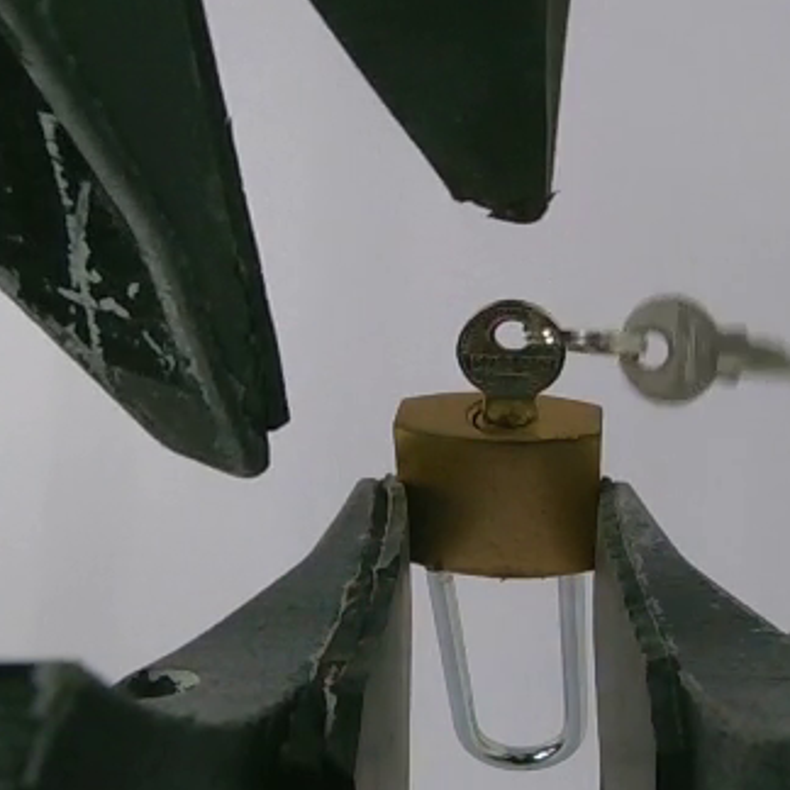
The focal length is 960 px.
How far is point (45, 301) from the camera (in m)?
0.089
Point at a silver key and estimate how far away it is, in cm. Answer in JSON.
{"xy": [703, 354], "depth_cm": 13.8}
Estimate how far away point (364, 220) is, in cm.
61.2
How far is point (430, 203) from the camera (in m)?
0.616
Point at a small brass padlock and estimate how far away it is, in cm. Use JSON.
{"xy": [498, 464], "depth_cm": 13.3}
